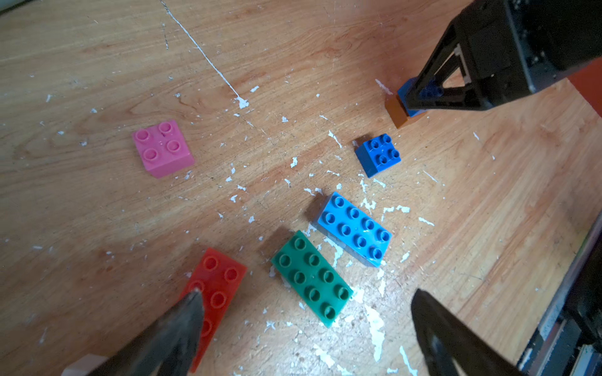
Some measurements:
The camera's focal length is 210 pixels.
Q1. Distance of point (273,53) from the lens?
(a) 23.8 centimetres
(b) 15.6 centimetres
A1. a

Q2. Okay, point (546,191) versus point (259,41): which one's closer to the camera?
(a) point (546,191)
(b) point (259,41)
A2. b

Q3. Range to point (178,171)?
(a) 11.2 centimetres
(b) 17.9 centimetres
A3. b

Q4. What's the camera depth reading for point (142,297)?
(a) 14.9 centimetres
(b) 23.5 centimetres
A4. a

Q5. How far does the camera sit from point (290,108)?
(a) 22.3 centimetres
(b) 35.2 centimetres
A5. a

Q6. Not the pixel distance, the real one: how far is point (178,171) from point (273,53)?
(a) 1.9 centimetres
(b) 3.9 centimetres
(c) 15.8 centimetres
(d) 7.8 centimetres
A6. c

